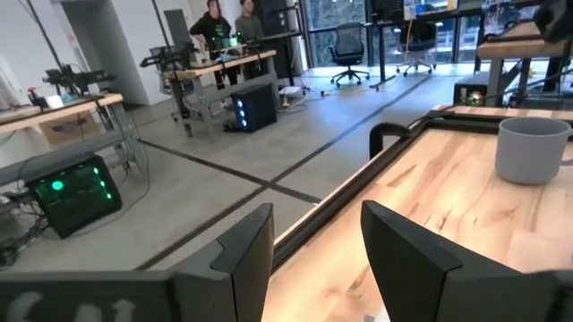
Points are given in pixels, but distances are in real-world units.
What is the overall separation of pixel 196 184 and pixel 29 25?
3.858 m

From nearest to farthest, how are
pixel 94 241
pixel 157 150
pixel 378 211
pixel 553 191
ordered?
pixel 378 211 → pixel 553 191 → pixel 94 241 → pixel 157 150

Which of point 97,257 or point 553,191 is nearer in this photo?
point 553,191

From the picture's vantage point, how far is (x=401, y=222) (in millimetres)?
85

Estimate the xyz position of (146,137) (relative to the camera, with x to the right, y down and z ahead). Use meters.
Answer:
(-2.030, -0.378, 4.096)

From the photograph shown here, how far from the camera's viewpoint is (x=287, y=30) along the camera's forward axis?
4.711 metres

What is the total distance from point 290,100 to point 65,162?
299.2 cm

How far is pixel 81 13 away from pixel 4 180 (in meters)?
4.586

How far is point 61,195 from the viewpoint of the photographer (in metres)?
2.129

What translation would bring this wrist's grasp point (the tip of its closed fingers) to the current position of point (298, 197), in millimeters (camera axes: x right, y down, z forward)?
(55, 221, 1982)

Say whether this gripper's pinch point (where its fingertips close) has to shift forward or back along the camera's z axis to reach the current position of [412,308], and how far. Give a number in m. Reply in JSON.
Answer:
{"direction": "back", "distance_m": 0.039}

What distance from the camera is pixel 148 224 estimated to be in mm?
2123

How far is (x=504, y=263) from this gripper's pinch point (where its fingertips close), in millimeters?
356

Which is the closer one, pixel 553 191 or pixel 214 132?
pixel 553 191

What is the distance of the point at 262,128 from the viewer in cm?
359.1

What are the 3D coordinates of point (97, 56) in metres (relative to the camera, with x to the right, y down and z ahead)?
(-3.673, -2.048, 5.479)

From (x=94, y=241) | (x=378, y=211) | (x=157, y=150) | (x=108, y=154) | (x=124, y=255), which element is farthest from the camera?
(x=157, y=150)

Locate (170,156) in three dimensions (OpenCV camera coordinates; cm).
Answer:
(-134.0, -7.8, 326.1)

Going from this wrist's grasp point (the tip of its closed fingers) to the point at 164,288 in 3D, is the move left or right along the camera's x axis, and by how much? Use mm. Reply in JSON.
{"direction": "left", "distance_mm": 25}

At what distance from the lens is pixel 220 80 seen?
3.532 metres

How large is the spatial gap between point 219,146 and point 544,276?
335.1cm

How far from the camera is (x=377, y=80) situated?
4790 millimetres

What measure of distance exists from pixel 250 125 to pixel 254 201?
153.3 cm

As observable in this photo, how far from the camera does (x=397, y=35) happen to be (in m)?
4.748

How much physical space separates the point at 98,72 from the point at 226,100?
4.841 feet

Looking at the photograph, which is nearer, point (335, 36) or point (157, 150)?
point (157, 150)

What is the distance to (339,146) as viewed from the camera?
8.971 feet
